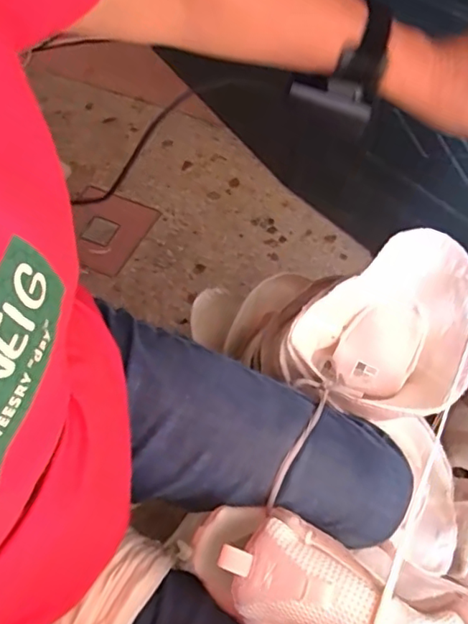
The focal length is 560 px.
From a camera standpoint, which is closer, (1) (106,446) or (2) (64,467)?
(2) (64,467)

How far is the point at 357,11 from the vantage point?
0.375 metres

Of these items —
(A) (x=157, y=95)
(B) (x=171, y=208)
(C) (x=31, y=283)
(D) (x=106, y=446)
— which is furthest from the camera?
(A) (x=157, y=95)

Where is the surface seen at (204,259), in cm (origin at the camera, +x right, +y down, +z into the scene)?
(-5.7, -10.5, 110.1)

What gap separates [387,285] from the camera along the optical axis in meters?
0.579

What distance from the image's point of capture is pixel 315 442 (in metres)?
0.465

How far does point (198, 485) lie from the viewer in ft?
1.594

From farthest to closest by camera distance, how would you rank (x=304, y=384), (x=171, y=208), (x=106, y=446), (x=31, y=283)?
(x=171, y=208), (x=304, y=384), (x=106, y=446), (x=31, y=283)

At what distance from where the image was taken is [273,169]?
1218 millimetres

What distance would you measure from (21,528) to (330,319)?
1.238ft

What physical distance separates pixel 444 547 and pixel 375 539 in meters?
0.236

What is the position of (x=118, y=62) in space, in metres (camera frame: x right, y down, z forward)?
(-0.288, -0.622, 1.359)

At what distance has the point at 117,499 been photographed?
434 millimetres

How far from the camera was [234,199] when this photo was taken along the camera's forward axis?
1.179 meters

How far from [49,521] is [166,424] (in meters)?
0.131

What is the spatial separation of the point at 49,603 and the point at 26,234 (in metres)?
0.263

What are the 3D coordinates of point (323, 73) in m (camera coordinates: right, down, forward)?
(0.066, -0.175, 0.399)

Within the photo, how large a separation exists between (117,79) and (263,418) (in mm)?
1134

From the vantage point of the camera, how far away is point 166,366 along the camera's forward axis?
49.1 cm

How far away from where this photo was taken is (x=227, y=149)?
125.4cm

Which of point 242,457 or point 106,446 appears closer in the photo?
point 106,446

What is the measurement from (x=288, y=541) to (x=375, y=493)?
0.081 meters

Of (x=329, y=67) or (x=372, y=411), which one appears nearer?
(x=329, y=67)
